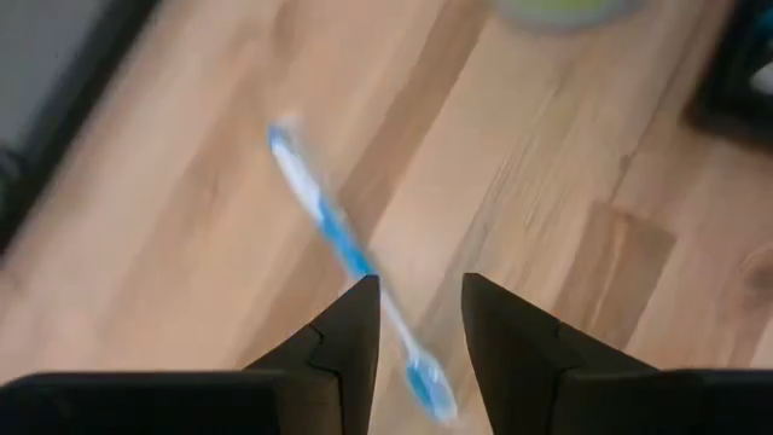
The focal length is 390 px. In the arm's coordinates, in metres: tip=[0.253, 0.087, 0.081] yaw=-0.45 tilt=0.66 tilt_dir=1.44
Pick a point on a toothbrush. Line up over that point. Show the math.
Toothbrush: at (428, 382)
Going straight down, the gripper lands at: (453, 307)
Offset right in the picture: about -0.014 m
Offset up in the picture: about -0.035 m
Picture right, in the arm's axes = (cos(yaw), sin(yaw)) = (cos(-0.45), sin(-0.45)) = (0.900, -0.435)
Picture up, in the arm's axes = (-sin(yaw), cos(yaw)) = (0.435, 0.900)
Move = offset right * picture right + offset up * picture up = -0.014 * (0.900, -0.435) + (-0.035) * (0.435, 0.900) = (-0.028, -0.025) m
Target = tip + move = (0.253, 0.087) + (-0.028, -0.025) = (0.225, 0.062) m
Length of the move = sqrt((-0.028)^2 + (-0.025)^2) = 0.038 m
Lined up to begin with (within 0.02 m)? 0.038 >= 0.02, so no
